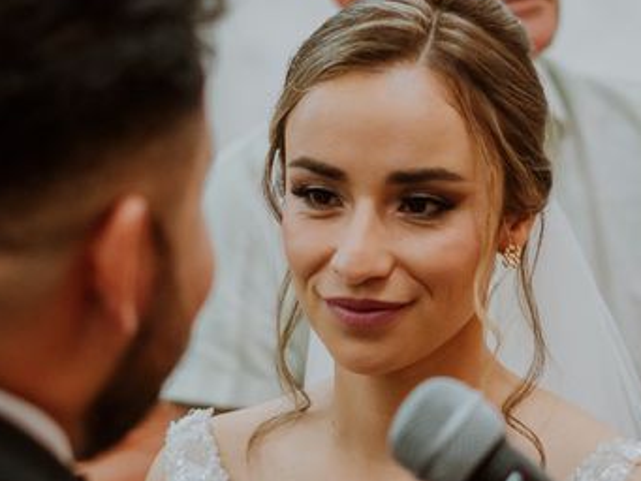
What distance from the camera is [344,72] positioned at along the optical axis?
86.9 inches

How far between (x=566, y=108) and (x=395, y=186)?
1157 millimetres

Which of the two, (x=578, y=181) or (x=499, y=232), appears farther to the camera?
(x=578, y=181)

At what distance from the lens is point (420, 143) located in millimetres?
2148

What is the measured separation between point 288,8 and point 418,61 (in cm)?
432

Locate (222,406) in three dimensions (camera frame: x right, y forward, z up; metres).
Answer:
(-0.17, 3.05, -0.29)

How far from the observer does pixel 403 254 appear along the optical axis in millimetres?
2126

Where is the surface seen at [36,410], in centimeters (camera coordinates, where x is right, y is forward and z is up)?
(-21, 132, -13)

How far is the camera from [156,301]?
4.49 ft

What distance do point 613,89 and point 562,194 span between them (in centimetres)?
23

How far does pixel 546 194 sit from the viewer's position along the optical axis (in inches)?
92.0

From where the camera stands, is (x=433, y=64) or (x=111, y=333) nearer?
(x=111, y=333)

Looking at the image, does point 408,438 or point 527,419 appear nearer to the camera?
point 408,438

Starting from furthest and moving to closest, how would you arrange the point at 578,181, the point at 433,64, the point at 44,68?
the point at 578,181, the point at 433,64, the point at 44,68

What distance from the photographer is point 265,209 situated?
3080mm

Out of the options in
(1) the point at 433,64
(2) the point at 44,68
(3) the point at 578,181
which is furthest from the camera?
(3) the point at 578,181

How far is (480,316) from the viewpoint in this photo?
2217 millimetres

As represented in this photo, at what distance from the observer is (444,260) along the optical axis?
2135mm

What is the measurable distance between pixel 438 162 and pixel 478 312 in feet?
0.67

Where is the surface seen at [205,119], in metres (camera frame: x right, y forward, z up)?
(-0.09, 1.37, 0.09)

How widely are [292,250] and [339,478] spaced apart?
33 cm

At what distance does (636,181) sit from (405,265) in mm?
1147

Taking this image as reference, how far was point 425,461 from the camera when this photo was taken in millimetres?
1433
